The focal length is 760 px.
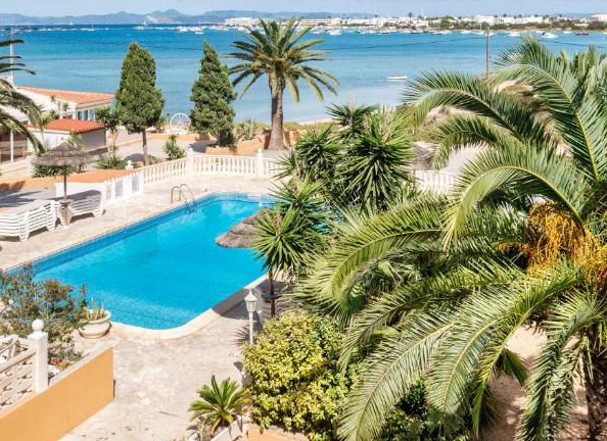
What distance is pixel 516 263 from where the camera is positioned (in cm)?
820

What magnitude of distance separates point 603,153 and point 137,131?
31.1 m

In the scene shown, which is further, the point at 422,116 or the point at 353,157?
the point at 353,157

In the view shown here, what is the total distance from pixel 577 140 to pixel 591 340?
2028 mm

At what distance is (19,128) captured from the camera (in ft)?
73.9

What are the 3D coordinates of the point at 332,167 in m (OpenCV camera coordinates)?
(0.52, -0.95, 13.74)

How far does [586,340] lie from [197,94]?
32.9 m

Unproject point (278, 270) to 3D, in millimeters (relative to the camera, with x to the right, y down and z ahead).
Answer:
(-448, 877, 13358)

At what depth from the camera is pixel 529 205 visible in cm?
848

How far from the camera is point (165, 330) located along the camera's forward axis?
15598 millimetres

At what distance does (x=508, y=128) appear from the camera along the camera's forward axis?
8.44 m

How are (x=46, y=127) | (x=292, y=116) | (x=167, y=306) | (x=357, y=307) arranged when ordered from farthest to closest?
(x=292, y=116) → (x=46, y=127) → (x=167, y=306) → (x=357, y=307)

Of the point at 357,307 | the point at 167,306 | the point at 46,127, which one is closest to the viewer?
the point at 357,307

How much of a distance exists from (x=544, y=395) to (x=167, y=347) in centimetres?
918

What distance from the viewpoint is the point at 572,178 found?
731 cm

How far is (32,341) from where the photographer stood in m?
10.2

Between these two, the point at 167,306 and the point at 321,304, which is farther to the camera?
the point at 167,306

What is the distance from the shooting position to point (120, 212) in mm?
25449

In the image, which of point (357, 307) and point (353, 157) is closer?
point (357, 307)

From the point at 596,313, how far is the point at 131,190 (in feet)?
74.8

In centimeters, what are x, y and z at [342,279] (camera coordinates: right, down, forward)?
(39, 59, 767)

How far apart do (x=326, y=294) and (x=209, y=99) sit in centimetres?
3153

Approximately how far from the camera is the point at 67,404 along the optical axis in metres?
10.9
